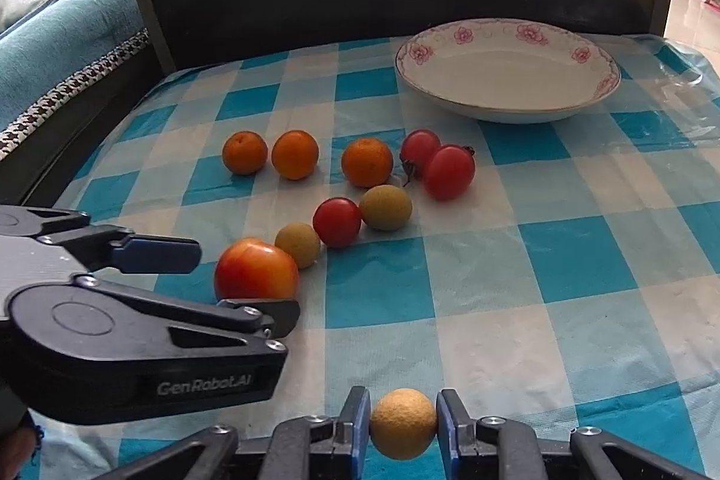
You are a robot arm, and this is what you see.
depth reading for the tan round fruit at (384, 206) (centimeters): 25
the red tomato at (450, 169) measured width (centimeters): 3
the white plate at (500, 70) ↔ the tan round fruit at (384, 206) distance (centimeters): 20
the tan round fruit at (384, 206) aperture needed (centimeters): 3
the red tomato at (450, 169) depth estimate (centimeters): 25
